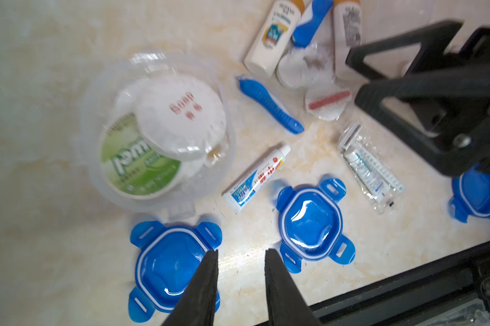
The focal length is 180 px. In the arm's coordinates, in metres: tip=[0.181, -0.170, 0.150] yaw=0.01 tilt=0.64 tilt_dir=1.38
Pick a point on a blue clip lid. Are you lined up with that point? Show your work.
Blue clip lid: pixel (174, 249)
Spot straight below the gripper: (222, 218)
Gap right in the picture ≈ -0.057 m
Gap up in the picture ≈ -0.030 m
Picture right, in the arm's axes = (cos(yaw), sin(yaw)) = (cos(0.01), sin(0.01)) = (1.000, 0.010)
Picture up, in the arm's axes = (-sin(yaw), cos(yaw)) = (-0.010, 1.000)
Move = gap right * picture right + gap up * picture up = -0.057 * (1.000, 0.010) + (-0.030) * (-0.010, 1.000) = (-0.057, -0.031) m
Goal = tip + move = (0.181, -0.170) + (-0.057, -0.031) = (0.124, -0.201) m
Distance to move = sqrt((-0.057)^2 + (-0.031)^2) = 0.065 m
Lined up (within 0.02 m)? 0.065 >= 0.02, so no
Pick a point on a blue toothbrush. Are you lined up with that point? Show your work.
Blue toothbrush: pixel (252, 88)
Spot straight below the gripper: (222, 218)
Gap right in the picture ≈ 0.036 m
Gap up in the picture ≈ 0.157 m
Picture right, in the arm's axes = (cos(yaw), sin(yaw)) = (cos(0.01), sin(0.01)) = (1.000, 0.010)
Picture up, in the arm's axes = (-sin(yaw), cos(yaw)) = (-0.010, 1.000)
Move = gap right * picture right + gap up * picture up = 0.036 * (1.000, 0.010) + 0.157 * (-0.010, 1.000) = (0.034, 0.157) m
Goal = tip + move = (0.181, -0.170) + (0.034, 0.157) = (0.215, -0.013) m
Distance to move = sqrt(0.034^2 + 0.157^2) = 0.161 m
Lined up (within 0.02 m)? 0.161 >= 0.02, so no
